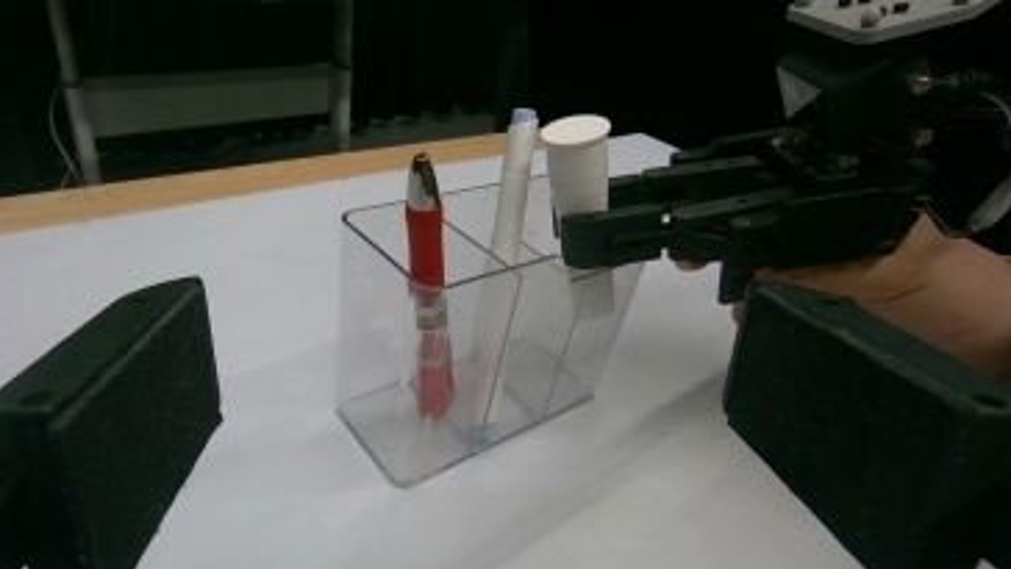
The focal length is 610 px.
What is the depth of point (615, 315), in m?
0.282
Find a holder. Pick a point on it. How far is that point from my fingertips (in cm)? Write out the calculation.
Where the fingertips would meet: at (481, 344), depth: about 11.2 cm
Holder: at (537, 312), depth: about 24.0 cm
Forward = object depth - fingertip depth = 24.0 - 11.2 = 12.8 cm
Right of the fingertips: about 3.4 cm
Down from the fingertips: about -1.0 cm
Straight-line distance = sqrt(forward^2 + right^2 + down^2) = sqrt(12.8^2 + 3.4^2 + (-1.0)^2) = 13.3 cm
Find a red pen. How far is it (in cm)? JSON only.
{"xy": [426, 209], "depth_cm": 18.3}
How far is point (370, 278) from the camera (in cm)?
22.7
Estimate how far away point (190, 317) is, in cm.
8.9
